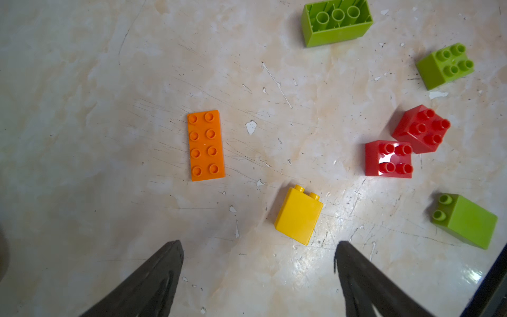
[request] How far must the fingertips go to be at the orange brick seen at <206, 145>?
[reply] Distance is 10.7 centimetres.
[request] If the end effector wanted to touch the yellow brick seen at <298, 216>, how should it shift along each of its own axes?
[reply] You'd move 3.9 centimetres to the right, 3.4 centimetres down and 5.6 centimetres forward.
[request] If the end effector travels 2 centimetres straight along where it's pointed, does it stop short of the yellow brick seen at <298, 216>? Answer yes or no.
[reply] yes
